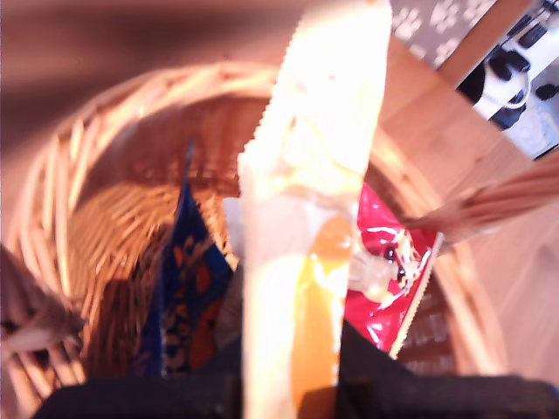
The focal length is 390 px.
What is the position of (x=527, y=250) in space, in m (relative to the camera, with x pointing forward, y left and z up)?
(0.366, -0.222, -0.034)

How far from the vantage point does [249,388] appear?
0.066 meters

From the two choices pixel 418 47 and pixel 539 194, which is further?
pixel 418 47

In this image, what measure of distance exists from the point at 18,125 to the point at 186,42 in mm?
163

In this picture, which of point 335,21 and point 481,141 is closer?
point 335,21

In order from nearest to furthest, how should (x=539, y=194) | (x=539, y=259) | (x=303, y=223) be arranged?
(x=303, y=223) → (x=539, y=194) → (x=539, y=259)

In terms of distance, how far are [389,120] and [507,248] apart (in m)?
0.163

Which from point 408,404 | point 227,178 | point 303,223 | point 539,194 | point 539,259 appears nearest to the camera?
point 408,404

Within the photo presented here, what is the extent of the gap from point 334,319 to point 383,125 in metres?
0.351

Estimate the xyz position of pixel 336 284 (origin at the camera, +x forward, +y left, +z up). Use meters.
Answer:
(0.070, -0.009, -0.012)

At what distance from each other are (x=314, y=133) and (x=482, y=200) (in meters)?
0.101

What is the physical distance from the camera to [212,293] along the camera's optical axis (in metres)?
0.152

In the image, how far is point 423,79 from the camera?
1.468 ft

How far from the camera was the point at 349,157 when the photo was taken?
80 mm

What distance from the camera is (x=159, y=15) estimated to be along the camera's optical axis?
1.231ft

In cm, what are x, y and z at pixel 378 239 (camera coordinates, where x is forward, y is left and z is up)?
(16.0, -3.8, -1.0)

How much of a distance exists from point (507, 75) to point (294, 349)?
1491mm

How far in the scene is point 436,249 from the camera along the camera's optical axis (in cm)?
17.7

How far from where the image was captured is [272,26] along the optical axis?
415mm

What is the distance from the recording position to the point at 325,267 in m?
0.070

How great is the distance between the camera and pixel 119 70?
13.01 inches
